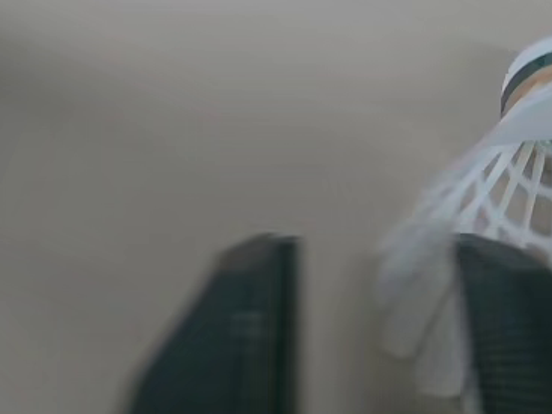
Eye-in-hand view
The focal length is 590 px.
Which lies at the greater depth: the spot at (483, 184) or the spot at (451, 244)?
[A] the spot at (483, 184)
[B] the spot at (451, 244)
[A] the spot at (483, 184)
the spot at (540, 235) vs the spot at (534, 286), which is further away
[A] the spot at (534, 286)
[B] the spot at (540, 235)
[B] the spot at (540, 235)
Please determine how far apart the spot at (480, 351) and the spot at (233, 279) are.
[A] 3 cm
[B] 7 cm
[A] 3 cm
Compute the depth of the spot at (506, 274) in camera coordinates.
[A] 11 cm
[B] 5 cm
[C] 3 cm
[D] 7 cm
[D] 7 cm
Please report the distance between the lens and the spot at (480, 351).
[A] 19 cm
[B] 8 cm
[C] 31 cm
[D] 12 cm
[B] 8 cm
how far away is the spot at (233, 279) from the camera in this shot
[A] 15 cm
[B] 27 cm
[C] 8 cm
[C] 8 cm
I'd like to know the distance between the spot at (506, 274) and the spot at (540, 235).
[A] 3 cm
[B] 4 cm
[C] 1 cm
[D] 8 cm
[B] 4 cm
